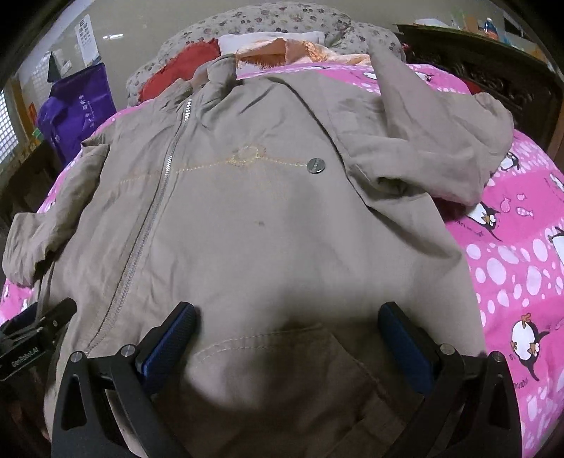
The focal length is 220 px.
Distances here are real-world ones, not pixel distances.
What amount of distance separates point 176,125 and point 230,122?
0.244 ft

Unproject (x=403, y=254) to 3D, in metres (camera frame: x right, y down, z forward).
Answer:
(0.070, 0.008, 0.116)

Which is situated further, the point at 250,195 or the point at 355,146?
the point at 250,195

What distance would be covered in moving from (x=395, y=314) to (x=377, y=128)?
17.3 cm

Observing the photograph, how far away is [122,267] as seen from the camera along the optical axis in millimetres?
126

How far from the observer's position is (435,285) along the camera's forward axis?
9.2cm

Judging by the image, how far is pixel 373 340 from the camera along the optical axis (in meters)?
0.094

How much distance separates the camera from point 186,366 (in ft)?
0.290

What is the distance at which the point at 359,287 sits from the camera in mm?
109

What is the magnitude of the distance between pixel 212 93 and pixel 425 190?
0.239 meters

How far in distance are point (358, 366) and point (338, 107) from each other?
0.193 m

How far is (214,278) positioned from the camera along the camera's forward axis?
118mm

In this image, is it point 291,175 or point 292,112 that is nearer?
point 291,175

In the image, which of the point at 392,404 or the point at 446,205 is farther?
the point at 446,205

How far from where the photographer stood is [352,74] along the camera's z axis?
261 millimetres

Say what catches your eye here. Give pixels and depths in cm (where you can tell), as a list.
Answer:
- bedspread [521, 267]
- zipper [152, 218]: 15.2 cm

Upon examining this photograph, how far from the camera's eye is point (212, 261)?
4.94 inches

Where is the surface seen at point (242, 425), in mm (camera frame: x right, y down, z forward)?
(-20, 83, 70)
